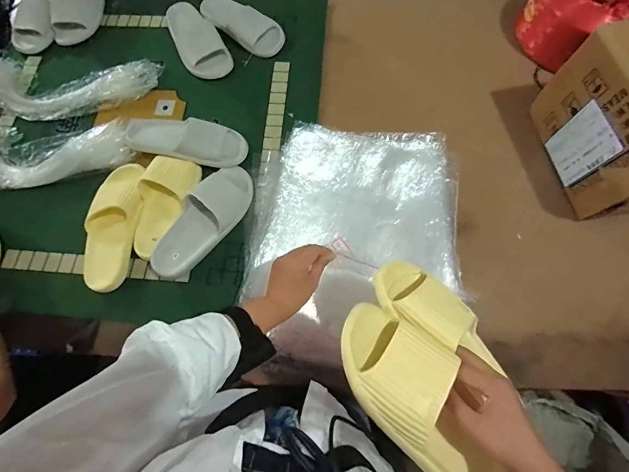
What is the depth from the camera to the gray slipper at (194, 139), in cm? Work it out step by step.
Opposite edges: (127, 125), (248, 152)
Physical span across the view ≈ 27.0 cm
Span in the image = √((248 - 127)² + (152 - 125)²) = 124 px
Focal length ≈ 350 px
Depth = focal length × physical span / span in the image = 350 × 27.0 / 124 = 76.2 cm
